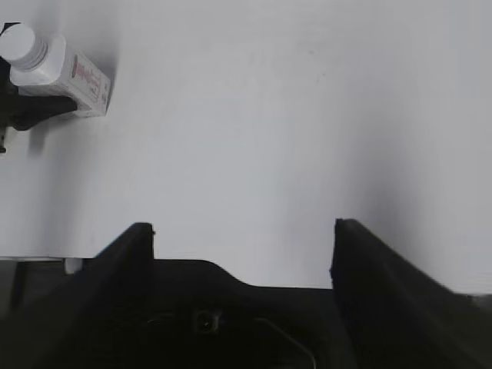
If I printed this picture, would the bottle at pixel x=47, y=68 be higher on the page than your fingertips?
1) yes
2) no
1) yes
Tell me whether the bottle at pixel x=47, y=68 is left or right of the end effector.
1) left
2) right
1) left
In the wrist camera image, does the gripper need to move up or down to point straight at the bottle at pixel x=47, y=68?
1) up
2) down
1) up
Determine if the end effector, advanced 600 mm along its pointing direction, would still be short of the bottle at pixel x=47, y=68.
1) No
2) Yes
1) No
